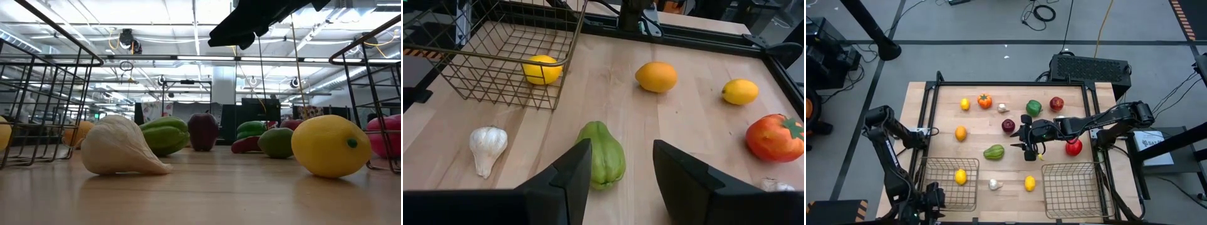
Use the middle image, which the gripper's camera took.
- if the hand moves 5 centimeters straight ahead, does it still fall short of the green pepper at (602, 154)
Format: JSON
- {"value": true}
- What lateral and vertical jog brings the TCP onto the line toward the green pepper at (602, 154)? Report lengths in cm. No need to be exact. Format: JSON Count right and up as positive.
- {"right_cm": -1, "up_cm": -8}
